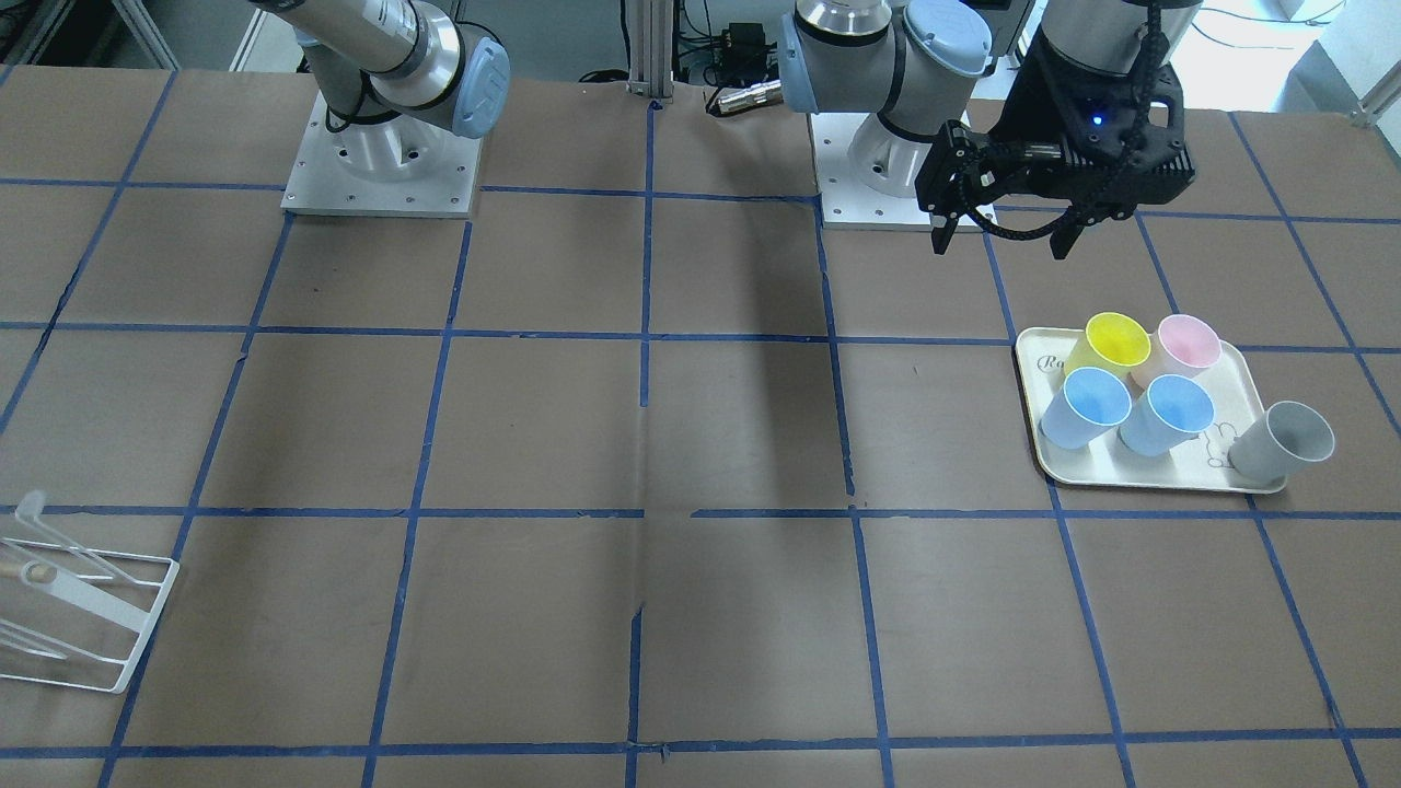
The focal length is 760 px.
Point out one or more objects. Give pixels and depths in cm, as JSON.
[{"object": "white wire cup rack", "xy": [29, 508], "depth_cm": 65.6}, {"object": "yellow cup", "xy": [1112, 342], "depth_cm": 93.7}, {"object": "pink cup", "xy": [1181, 345], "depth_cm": 94.4}, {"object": "cream plastic tray", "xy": [1043, 355], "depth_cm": 98.1}, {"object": "grey cup", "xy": [1286, 435], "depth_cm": 88.5}, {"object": "blue cup near tray corner", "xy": [1089, 400], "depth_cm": 90.5}]
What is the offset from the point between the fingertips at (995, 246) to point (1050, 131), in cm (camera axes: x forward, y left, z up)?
-12.5, 1.5, 4.4
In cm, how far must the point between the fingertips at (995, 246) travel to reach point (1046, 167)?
17.3
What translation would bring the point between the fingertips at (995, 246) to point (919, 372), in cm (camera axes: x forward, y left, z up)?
37.2, -4.8, -8.3
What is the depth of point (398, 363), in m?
0.936
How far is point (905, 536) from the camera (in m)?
0.853
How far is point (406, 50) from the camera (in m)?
0.794
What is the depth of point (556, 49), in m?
2.284
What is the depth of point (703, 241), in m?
1.048
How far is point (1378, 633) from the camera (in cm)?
82.3
